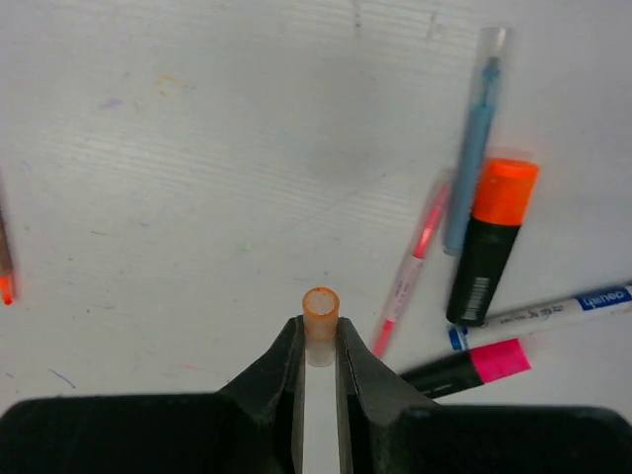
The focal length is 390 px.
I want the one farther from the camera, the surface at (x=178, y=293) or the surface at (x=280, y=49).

the surface at (x=178, y=293)

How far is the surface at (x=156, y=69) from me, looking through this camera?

The depth is 0.200m.

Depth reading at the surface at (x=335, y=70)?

It's roughly 0.195m from the lens.

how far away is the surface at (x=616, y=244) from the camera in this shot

Around 0.228m.

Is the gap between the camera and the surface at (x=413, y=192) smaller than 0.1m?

No

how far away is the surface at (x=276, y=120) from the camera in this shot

It's 0.208m away.

